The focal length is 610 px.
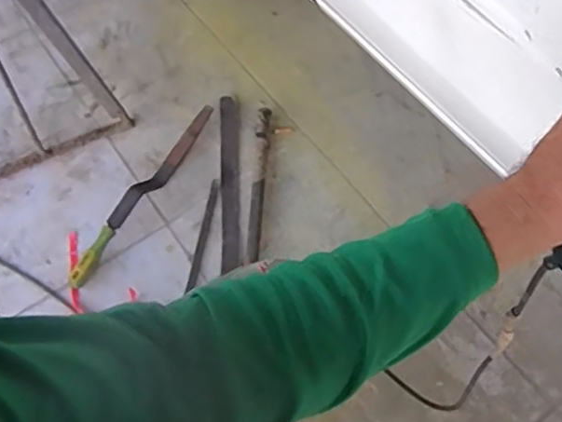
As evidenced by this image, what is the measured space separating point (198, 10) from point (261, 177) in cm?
48.4

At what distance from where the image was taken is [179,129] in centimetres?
118.8

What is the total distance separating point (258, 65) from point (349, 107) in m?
0.23

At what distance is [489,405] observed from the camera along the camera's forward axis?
895mm

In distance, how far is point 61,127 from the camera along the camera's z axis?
4.056 feet

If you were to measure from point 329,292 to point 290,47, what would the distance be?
3.377ft

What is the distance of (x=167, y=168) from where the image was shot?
1152mm

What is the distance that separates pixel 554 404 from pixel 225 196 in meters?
0.62

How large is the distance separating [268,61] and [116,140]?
0.35m

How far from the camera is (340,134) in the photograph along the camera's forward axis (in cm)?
114.9

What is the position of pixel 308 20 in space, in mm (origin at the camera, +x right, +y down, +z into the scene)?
(59, -416, 1319)

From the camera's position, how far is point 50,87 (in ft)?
4.37

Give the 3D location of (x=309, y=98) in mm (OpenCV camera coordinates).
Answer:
(58, -223, 1204)

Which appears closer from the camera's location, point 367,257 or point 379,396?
point 367,257

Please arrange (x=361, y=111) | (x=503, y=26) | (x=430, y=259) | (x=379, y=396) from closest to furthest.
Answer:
(x=430, y=259) < (x=503, y=26) < (x=379, y=396) < (x=361, y=111)

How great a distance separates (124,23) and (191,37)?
0.15 meters

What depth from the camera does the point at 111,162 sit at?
3.949 feet

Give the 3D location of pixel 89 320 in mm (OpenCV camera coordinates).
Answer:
(-107, 62, 354)

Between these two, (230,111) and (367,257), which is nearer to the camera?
(367,257)

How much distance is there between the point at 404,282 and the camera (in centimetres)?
33.5

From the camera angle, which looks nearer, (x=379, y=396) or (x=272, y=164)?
(x=379, y=396)

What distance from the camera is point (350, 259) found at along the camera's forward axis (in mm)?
358

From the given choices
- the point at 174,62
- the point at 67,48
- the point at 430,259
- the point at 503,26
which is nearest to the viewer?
the point at 430,259
